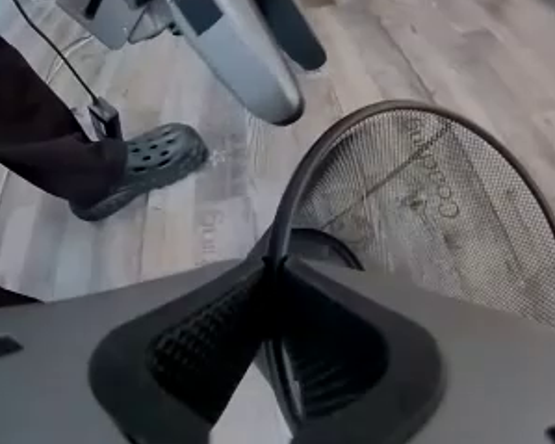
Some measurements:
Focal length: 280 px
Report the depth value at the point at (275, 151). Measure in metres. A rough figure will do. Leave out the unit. 0.51
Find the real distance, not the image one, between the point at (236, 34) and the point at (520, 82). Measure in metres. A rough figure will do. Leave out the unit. 0.73
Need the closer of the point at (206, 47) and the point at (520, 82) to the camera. point at (206, 47)
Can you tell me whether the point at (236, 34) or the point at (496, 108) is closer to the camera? point at (236, 34)
